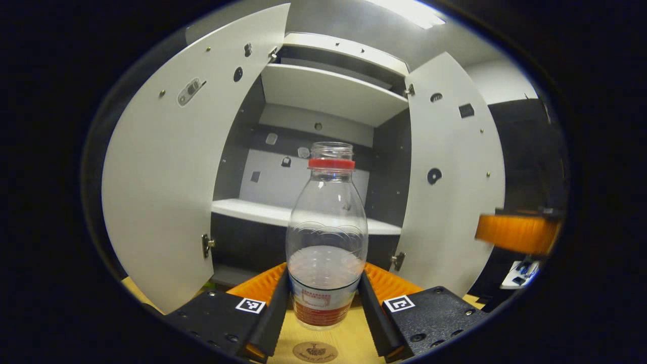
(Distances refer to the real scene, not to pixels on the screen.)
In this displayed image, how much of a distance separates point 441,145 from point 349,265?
354 millimetres

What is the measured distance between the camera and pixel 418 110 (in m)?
0.360

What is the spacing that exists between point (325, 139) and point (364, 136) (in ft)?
0.563

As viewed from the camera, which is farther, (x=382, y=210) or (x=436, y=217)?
(x=382, y=210)

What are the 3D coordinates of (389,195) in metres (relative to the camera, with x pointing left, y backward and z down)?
(-0.213, -0.474, 0.039)

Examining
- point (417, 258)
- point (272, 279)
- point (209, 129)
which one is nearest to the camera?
point (272, 279)

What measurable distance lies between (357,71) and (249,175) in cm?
59.8

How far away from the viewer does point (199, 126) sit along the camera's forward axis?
0.171 meters

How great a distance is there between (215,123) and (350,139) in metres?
0.517

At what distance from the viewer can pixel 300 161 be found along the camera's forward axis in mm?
584

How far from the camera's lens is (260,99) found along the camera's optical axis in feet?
1.485

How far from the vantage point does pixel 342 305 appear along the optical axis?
9.9 cm

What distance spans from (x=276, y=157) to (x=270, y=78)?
1.046 feet

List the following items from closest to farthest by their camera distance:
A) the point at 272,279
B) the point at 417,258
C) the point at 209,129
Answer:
1. the point at 272,279
2. the point at 209,129
3. the point at 417,258

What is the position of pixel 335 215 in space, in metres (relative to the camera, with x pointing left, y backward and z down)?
(-0.008, -0.092, 0.021)

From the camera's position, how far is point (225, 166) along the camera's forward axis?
34.7cm

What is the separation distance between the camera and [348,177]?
0.334 feet

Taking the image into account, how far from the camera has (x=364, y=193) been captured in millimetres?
629

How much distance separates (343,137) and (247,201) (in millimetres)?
453

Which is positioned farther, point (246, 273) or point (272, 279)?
point (246, 273)

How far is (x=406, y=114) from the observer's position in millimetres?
430

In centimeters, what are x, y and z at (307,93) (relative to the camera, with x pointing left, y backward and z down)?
(5.0, -46.3, -34.5)

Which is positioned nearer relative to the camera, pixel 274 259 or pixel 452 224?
pixel 452 224
